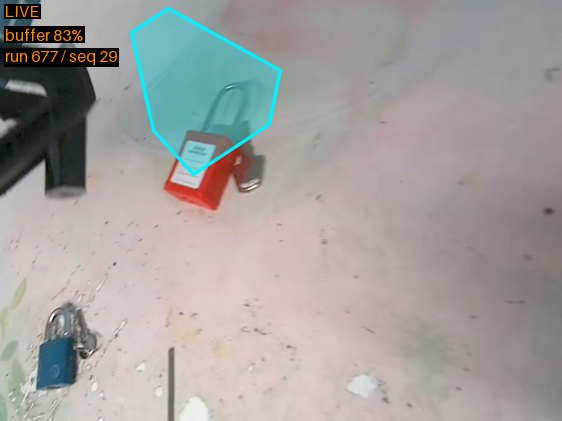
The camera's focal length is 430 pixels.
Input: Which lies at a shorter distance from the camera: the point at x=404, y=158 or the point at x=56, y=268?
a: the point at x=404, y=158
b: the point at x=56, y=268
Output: a: the point at x=404, y=158
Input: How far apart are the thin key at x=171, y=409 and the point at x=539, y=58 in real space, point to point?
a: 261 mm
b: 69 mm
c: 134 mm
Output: a: 261 mm
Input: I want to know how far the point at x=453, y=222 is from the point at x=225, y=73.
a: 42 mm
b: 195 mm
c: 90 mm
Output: b: 195 mm
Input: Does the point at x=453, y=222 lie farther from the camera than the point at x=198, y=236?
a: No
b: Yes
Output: a: No
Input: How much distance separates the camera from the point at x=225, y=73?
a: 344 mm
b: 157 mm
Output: a: 344 mm
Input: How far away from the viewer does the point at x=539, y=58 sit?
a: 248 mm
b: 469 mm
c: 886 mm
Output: a: 248 mm
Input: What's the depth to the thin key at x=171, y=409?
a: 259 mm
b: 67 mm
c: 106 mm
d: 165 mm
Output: a: 259 mm
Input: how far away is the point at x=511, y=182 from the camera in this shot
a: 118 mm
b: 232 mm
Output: b: 232 mm
